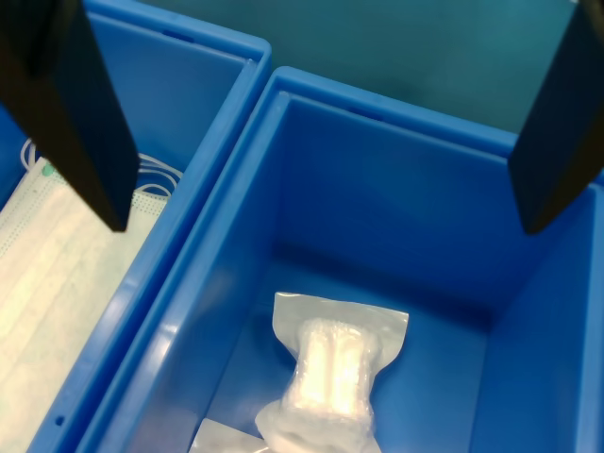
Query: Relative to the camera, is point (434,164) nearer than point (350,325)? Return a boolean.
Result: true
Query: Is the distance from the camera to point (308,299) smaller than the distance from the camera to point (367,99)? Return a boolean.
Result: false
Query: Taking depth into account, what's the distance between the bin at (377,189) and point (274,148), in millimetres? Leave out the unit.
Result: 58
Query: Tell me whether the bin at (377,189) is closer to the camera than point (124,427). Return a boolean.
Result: false
